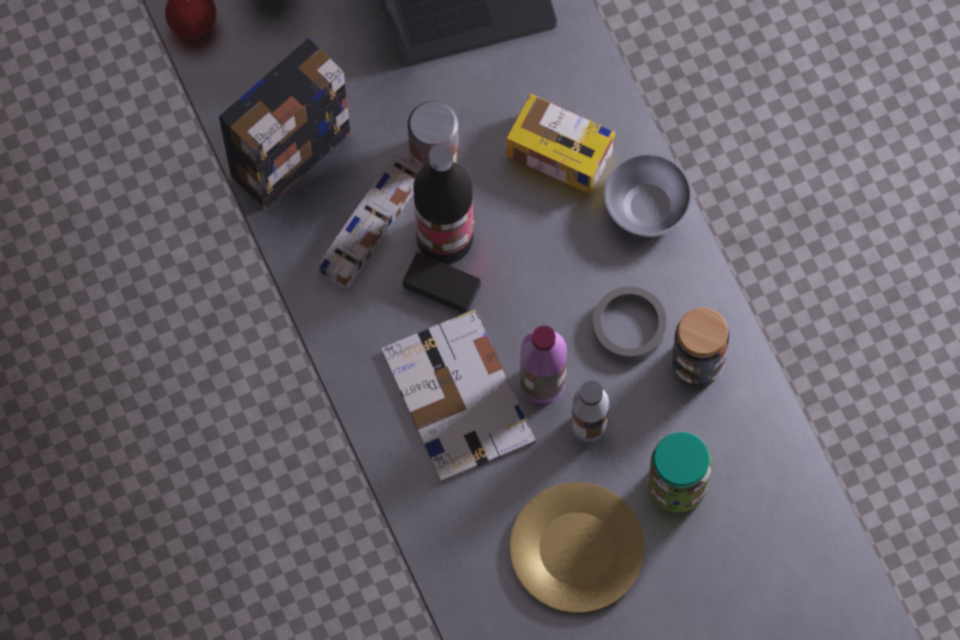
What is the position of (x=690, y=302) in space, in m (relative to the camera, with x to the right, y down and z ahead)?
(0.278, -0.023, 4.758)

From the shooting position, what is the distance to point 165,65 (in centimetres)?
579.9

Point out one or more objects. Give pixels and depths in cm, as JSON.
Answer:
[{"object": "jar", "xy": [700, 346], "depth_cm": 461.1}, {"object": "can", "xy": [431, 131], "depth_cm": 470.7}]

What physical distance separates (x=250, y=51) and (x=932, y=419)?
1349mm

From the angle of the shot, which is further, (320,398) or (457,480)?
(320,398)

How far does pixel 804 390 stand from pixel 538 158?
997mm

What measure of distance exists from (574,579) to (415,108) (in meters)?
0.65

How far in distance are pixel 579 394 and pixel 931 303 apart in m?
1.24

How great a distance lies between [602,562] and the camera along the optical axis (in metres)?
4.64

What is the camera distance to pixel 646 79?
5.79 m

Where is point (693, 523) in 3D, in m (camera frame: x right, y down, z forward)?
(0.276, 0.263, 4.662)

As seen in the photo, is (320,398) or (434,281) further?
(320,398)

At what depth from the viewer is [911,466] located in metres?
5.58

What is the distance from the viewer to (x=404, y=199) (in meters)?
4.78

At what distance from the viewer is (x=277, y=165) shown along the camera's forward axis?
4711 millimetres

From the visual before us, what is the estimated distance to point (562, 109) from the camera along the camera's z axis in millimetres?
4777

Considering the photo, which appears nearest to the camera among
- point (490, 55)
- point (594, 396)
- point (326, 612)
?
point (594, 396)

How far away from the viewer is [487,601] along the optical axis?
463.0cm
